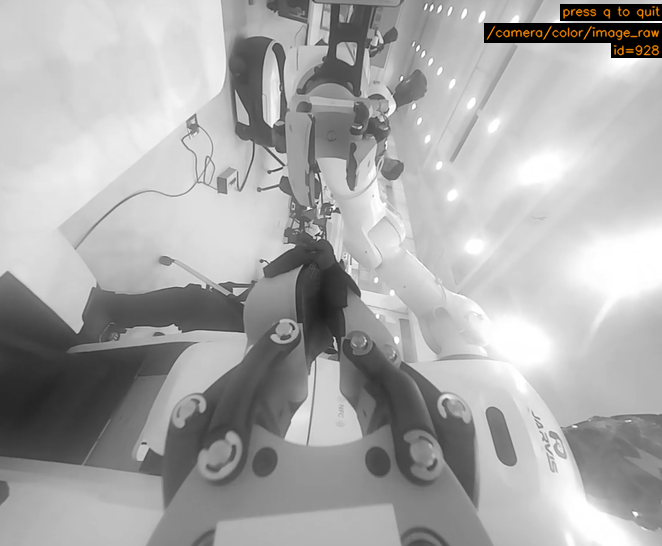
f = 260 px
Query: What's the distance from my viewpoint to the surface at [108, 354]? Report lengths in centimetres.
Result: 54.9 cm
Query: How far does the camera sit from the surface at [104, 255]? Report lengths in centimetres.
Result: 115.2 cm
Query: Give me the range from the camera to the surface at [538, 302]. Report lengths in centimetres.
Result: 377.1 cm
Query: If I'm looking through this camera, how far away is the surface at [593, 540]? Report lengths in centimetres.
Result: 32.7 cm
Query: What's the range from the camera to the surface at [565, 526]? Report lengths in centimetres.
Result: 30.6 cm
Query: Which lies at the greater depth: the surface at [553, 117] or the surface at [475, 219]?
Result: The surface at [475, 219]
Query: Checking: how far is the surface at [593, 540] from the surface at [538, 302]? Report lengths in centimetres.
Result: 433.1 cm
